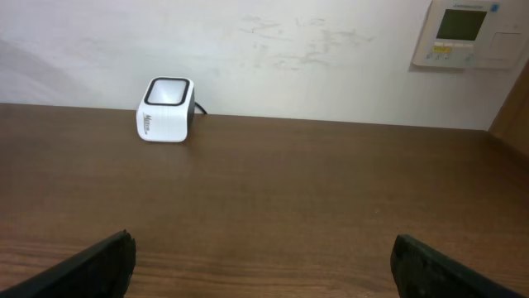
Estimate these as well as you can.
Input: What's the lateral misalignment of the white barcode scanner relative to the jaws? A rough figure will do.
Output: I'd say 173 millimeters to the left.
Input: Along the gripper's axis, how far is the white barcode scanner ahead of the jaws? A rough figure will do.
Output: About 387 millimeters, forward only.
